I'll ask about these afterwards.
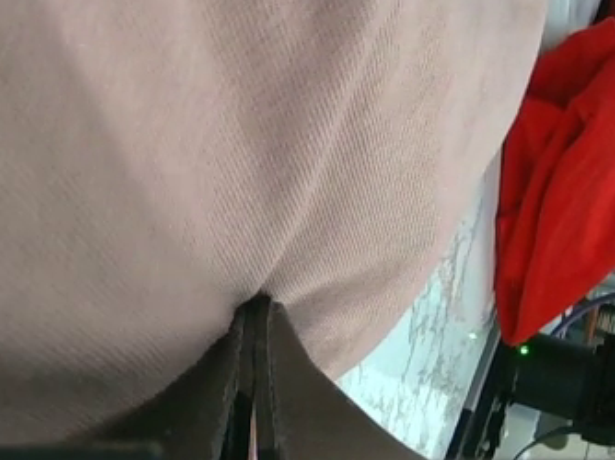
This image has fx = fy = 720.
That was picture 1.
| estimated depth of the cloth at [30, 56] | 9.6 cm |
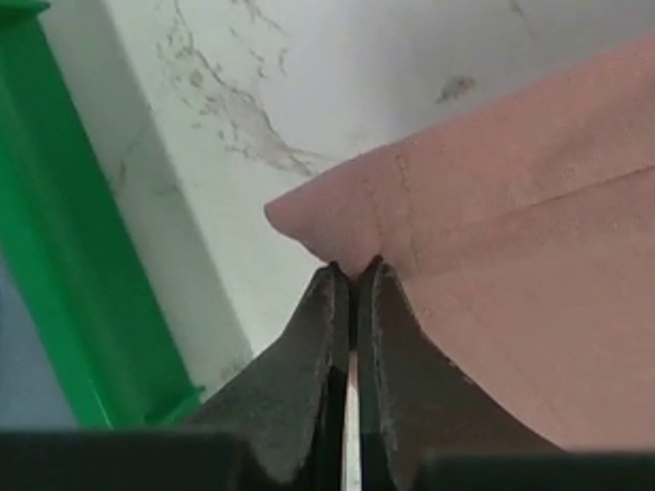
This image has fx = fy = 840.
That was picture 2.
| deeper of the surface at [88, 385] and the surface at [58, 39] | the surface at [58, 39] |
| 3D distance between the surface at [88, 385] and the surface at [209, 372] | 6.5 cm |
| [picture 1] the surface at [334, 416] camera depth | 8.8 cm |
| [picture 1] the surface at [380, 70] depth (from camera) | 16.7 cm |
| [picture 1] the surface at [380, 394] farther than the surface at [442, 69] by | 11.9 cm |
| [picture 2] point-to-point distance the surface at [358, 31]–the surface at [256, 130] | 4.3 cm |
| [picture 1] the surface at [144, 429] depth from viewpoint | 8.1 cm |
